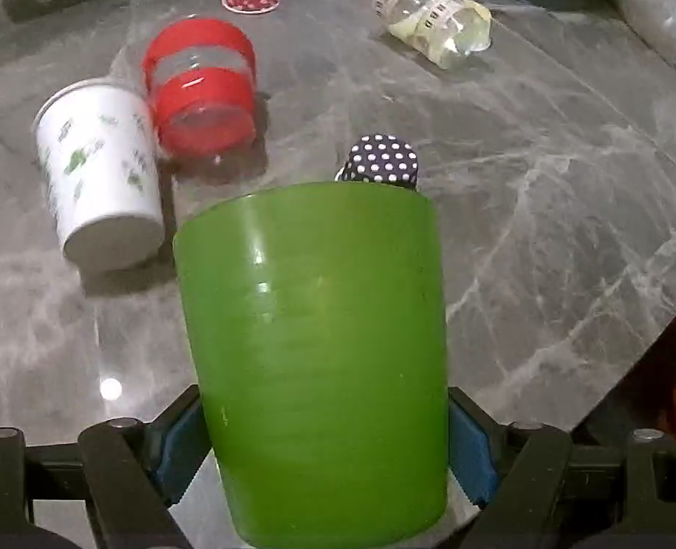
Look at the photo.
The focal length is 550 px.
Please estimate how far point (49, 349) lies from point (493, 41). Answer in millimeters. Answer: Approximately 409 mm.
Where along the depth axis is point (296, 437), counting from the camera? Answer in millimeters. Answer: Looks like 109 mm.
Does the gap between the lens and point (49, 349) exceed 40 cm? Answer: no
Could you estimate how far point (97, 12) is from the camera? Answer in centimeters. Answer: Point (97, 12) sits about 40.3 cm away.
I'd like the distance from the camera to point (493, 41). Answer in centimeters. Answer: I'd estimate 43.1 cm.
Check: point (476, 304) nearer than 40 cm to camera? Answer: yes
